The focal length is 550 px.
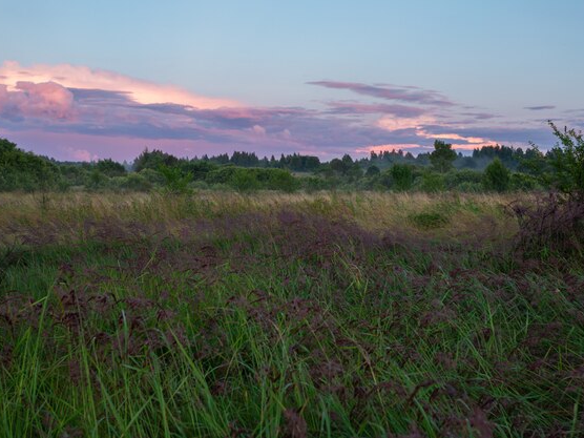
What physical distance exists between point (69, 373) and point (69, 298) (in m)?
0.71

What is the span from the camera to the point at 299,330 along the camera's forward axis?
3.29m

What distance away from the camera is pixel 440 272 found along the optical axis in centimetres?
535

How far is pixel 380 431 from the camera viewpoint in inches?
92.3

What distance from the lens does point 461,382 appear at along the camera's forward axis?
114 inches

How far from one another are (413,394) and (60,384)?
2054mm

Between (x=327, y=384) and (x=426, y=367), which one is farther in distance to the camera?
(x=426, y=367)

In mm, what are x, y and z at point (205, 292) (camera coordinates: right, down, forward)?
(-691, 587, 4368)

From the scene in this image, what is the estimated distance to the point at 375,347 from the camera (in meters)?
3.18

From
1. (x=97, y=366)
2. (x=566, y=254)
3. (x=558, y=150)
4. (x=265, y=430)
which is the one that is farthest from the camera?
(x=558, y=150)

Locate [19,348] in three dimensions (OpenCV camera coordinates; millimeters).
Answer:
(-1693, 803, 3414)

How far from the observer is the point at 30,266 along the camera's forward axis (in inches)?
264

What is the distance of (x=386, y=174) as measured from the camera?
6016cm

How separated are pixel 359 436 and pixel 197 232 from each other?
6507 mm

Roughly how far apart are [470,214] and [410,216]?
128 cm

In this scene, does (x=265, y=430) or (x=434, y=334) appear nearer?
(x=265, y=430)

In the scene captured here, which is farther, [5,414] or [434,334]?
[434,334]

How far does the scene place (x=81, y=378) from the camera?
2615 mm

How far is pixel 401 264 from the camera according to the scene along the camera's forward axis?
240 inches

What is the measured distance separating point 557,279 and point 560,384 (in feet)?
6.49

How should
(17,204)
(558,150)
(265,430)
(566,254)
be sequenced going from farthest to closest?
1. (17,204)
2. (558,150)
3. (566,254)
4. (265,430)

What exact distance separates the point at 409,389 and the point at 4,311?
105 inches

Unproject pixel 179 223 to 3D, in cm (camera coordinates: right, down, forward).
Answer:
(-212, 8, 1027)
